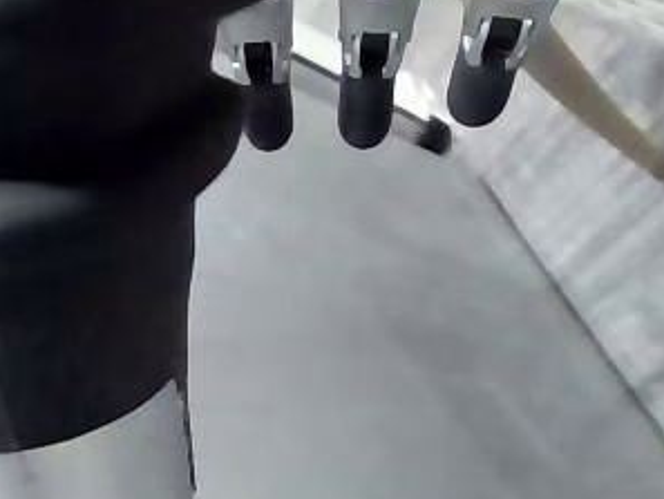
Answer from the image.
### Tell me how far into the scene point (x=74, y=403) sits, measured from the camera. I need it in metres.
Roughly 0.061 m.

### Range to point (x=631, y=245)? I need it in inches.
Roughly 28.8 in.

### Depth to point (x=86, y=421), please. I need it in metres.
Roughly 0.063 m.

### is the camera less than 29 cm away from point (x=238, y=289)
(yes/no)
No.

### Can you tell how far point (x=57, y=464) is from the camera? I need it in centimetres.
Roughly 6.3 cm.

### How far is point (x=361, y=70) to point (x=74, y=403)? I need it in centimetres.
Roughly 13.0 cm.

